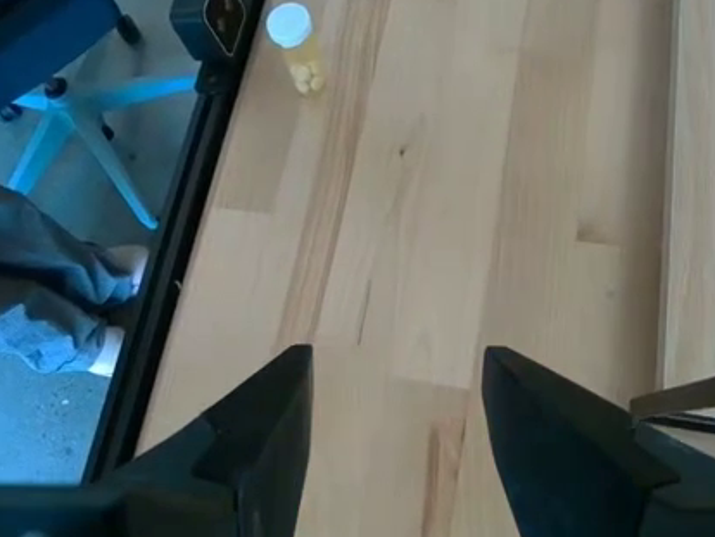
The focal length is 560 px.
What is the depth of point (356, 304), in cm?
34.0
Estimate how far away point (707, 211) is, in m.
0.275
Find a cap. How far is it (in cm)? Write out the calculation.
Position in the image: (289, 18)
Opposite edges: (273, 40), (305, 8)
Size in the image = √((305 − 273)² + (40 − 8)²) = 45 px
True size ≈ 2.7 cm
Distance from the camera = focal length × true size / size in the image = 560 × 2.7 / 45 = 33.6 cm
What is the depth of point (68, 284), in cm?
108.1
